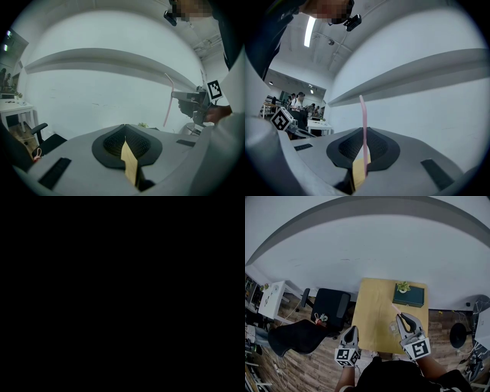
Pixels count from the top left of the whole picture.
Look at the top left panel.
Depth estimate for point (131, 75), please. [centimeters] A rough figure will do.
about 61 centimeters
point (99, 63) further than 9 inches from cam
yes
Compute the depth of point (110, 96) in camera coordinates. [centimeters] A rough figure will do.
about 57 centimeters
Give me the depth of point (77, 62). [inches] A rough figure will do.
about 20 inches
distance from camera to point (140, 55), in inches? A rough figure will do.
about 18 inches
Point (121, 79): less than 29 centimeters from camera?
no
